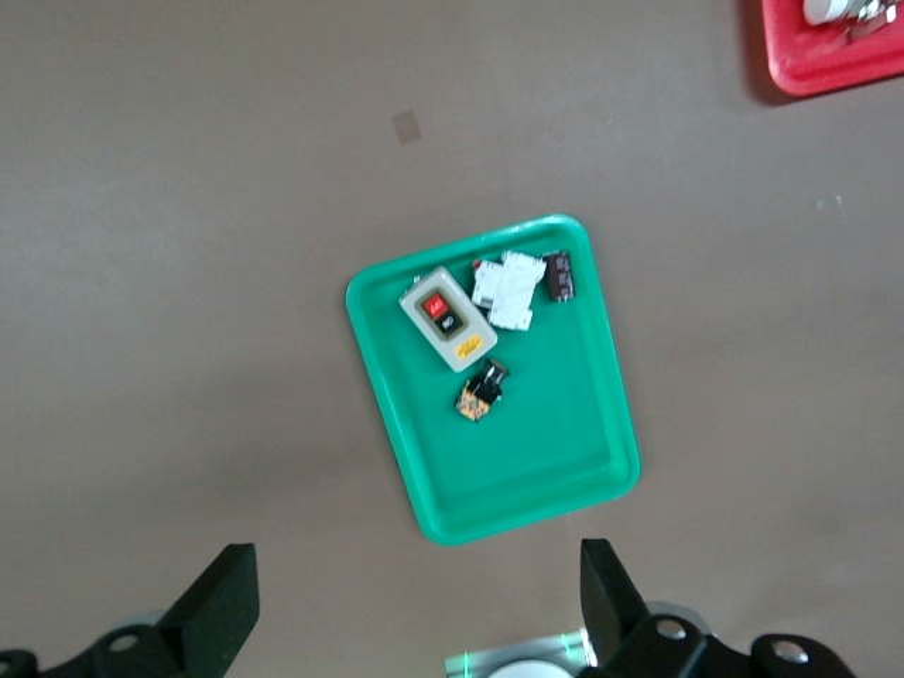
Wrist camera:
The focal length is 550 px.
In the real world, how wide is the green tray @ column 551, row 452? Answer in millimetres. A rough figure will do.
266 mm
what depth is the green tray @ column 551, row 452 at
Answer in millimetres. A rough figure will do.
642 mm
